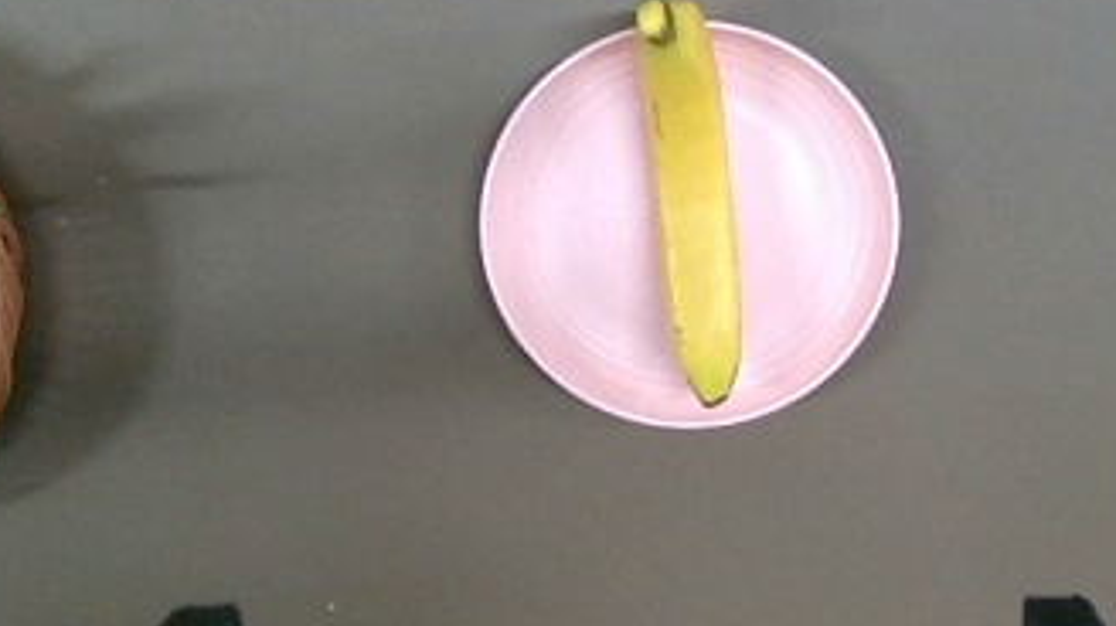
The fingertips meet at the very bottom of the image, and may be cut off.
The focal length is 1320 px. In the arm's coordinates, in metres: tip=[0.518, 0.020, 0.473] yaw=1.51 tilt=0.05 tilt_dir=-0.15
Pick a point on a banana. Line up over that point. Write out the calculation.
Banana: at (682, 86)
Going straight down, the gripper lands at: (692, 113)
Offset right in the image ~ -0.004 m
Offset up in the image ~ 0.013 m
Image right, in the arm's axes = (cos(yaw), sin(yaw)) = (cos(1.51), sin(1.51)) = (0.061, 0.998)
Image up, in the arm's axes = (-sin(yaw), cos(yaw)) = (-0.998, 0.061)
Move = offset right * image right + offset up * image up = -0.004 * (0.061, 0.998) + 0.013 * (-0.998, 0.061) = (-0.013, -0.003) m
Goal = tip + move = (0.518, 0.020) + (-0.013, -0.003) = (0.505, 0.017) m
Length of the move = sqrt((-0.013)**2 + (-0.003)**2) = 0.013 m
Lined up before the move (within 0.02 m)? 0.013 < 0.02, so yes
